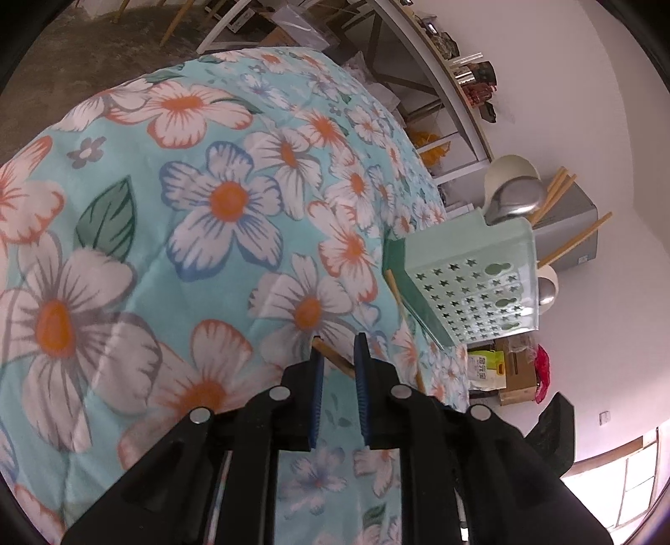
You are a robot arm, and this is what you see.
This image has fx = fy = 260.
Between the metal ladle at 517,201 and point 191,241, which is at greater depth?
Answer:
The metal ladle at 517,201
what is distance of the white spoon at 513,168 to the camera
In millimetres, please. A rough figure will do.
Answer:
178 millimetres
Can you tell how far the turquoise cloth at 176,218 is from the camera? In millimetres, please. A rough figure will do.
Answer:
80 millimetres
What's farther from the viewpoint: point 173,107 or point 496,195?
Answer:
Point 496,195
What's the camera's distance to point 365,78? In millimetres, please. A rough figure will do.
Answer:
1002 millimetres
What's the range from the camera to point 521,415? In millimetres, please. A rough figure will do.
Answer:
1285 millimetres
Which sits closer to the camera, point 266,309 or point 289,87, in this frame?
Answer:
Point 266,309
How far do you reckon the turquoise cloth at 176,218 is from the metal ladle at 517,201? In millimetres, please. A rough figure will do.
Answer:
234 millimetres
